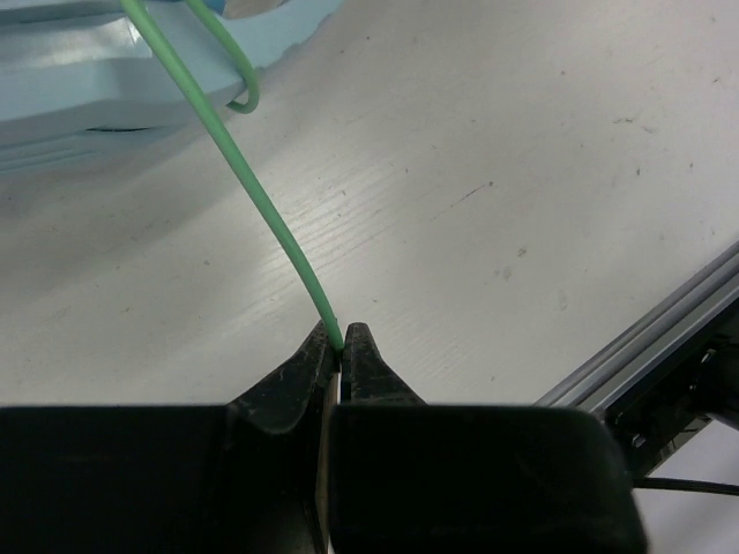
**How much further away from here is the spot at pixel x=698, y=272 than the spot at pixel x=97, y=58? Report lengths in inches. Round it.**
10in

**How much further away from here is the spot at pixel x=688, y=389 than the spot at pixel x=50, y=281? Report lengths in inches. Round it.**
7in

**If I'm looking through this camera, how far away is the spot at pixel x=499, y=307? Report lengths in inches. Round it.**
11in

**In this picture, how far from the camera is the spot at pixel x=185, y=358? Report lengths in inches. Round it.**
8in

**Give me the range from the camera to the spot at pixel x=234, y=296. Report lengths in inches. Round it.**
8in

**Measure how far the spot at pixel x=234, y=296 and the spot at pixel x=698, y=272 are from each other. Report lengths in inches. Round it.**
13in

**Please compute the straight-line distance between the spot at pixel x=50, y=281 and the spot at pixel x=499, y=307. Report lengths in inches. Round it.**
9in

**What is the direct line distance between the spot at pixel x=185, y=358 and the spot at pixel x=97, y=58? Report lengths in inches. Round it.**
6in

